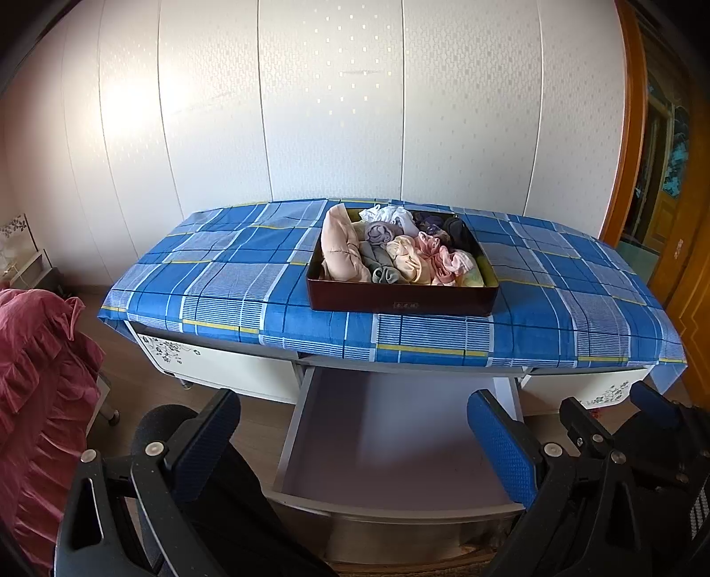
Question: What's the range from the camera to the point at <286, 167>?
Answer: Its depth is about 71.4cm.

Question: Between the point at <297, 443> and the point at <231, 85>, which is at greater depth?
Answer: Looks like the point at <231, 85>.

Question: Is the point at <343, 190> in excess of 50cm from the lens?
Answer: yep

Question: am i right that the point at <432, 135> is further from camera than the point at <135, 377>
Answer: nope

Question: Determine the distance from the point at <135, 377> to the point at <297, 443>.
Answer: The distance is about 83.1cm.

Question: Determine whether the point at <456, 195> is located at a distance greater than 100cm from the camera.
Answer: nope

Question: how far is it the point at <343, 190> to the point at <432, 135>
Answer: Estimated: 30.0cm.

